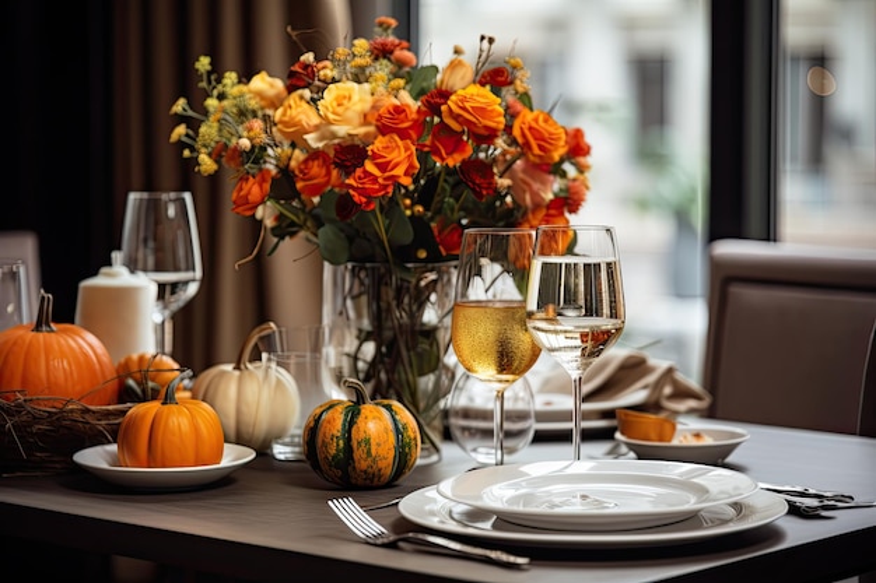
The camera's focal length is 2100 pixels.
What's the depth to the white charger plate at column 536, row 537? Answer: ~62.4 in
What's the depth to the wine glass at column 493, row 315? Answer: ~73.6 in
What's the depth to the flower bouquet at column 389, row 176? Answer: ~74.3 in
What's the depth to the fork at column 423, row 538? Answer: ~63.5 in
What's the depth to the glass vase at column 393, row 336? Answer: ~80.0 in
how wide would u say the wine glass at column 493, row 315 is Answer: ~2.5 in
